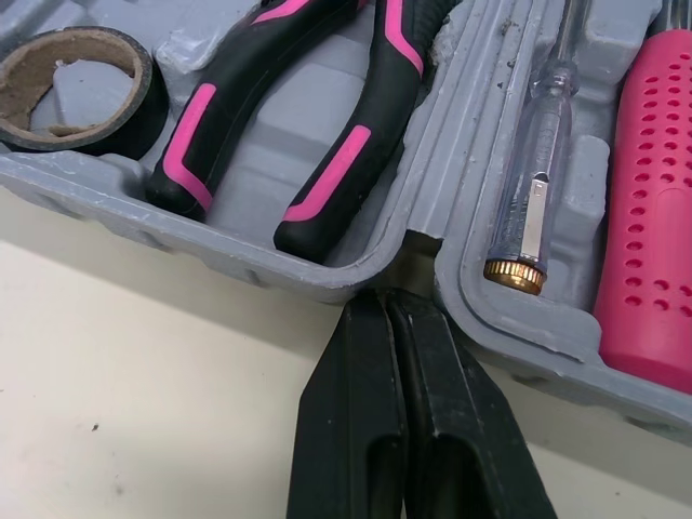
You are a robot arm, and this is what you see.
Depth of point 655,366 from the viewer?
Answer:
7.8 cm
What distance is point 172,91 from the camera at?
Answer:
10.9 cm
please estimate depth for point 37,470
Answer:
8.7 cm
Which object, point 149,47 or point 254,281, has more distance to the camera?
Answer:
Point 149,47
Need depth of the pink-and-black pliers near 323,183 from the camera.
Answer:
8.7 cm
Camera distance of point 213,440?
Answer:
9.1 cm
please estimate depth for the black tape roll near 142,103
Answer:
10.2 cm
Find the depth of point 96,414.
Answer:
9.2 cm
